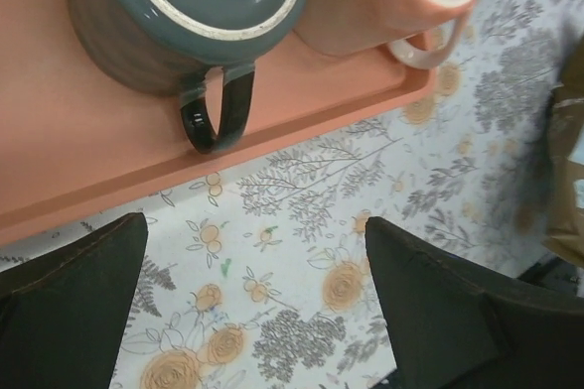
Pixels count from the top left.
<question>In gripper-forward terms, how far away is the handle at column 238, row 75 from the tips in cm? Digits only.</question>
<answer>4.8</answer>
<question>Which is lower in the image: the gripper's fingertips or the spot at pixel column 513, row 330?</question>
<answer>the spot at pixel column 513, row 330</answer>
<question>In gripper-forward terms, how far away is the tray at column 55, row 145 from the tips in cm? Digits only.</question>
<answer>5.5</answer>
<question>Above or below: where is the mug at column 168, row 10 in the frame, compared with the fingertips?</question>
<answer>above</answer>
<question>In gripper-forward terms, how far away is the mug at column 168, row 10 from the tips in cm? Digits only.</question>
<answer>4.2</answer>
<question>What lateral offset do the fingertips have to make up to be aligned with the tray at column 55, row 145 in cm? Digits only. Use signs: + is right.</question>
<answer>-10.2</answer>
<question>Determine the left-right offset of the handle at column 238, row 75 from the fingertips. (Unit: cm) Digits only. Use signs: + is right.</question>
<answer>-0.7</answer>
